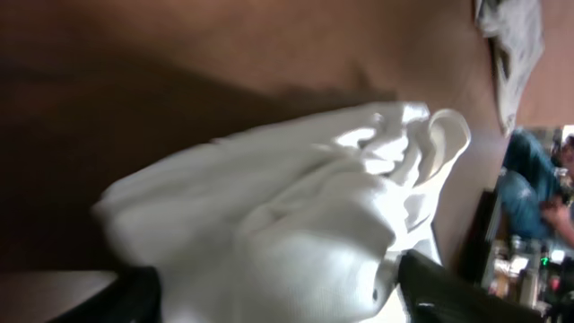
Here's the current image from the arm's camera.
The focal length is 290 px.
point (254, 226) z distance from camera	3.6 inches
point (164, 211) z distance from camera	3.4 inches
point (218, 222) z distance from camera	3.7 inches
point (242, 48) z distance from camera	4.3 inches
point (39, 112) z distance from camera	2.7 inches
